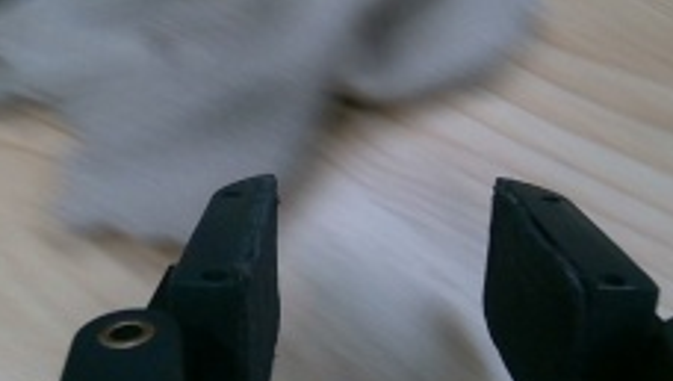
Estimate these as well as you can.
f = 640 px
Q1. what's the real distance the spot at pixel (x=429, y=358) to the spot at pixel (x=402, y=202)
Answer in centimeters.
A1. ~3.2 centimeters

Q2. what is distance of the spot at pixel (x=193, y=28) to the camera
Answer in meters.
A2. Roughly 0.143 meters.

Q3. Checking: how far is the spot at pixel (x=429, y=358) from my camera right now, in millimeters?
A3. 116 millimeters from the camera.

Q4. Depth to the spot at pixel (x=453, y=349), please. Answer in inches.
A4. I'd say 4.6 inches.

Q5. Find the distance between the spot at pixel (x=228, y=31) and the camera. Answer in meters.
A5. Approximately 0.142 meters.

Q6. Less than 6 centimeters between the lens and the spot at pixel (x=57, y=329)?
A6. No

